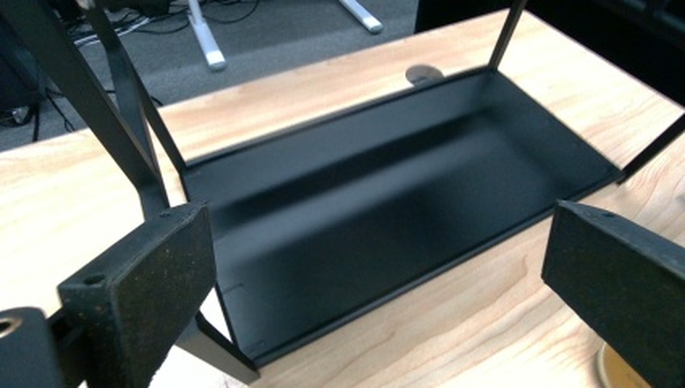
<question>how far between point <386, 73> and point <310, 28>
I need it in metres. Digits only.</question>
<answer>1.423</answer>
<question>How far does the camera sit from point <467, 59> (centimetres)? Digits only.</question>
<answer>45.8</answer>
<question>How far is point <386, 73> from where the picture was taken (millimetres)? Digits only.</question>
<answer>433</answer>
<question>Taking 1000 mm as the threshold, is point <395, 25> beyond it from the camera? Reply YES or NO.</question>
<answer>YES</answer>
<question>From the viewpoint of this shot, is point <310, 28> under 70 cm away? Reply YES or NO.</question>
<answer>NO</answer>
